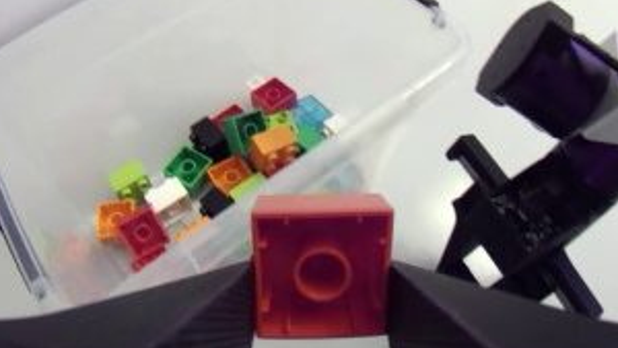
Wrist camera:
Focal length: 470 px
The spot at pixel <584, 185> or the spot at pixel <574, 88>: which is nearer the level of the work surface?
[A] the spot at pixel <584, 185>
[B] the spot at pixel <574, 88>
A
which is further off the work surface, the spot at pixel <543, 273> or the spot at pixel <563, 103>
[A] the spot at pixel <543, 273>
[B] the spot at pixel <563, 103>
B
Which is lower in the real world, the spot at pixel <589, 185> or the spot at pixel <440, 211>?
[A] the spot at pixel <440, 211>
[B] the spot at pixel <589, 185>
A
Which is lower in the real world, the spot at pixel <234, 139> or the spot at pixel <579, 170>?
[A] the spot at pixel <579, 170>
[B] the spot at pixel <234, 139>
B
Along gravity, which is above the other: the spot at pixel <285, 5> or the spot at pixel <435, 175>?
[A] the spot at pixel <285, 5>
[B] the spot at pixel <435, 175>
A
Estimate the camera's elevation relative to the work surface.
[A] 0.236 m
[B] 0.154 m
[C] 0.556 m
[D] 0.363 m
D
